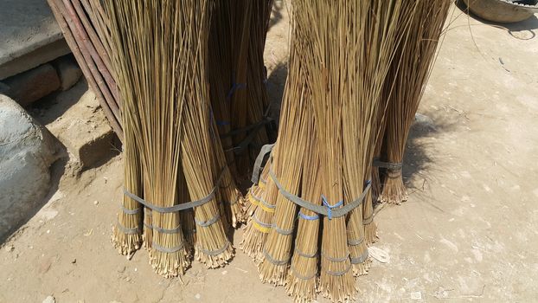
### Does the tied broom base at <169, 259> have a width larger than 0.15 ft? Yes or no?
Yes

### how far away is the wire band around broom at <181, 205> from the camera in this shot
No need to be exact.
4 ft

